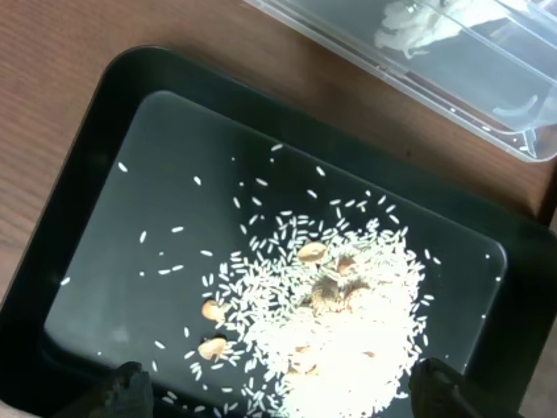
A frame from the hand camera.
Input: The black tray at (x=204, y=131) sits on which side of the fingers, left or right?
Output: left
Input: In the approach direction, what's the distance between the fingertips and the black tray?
Output: 17.4 centimeters
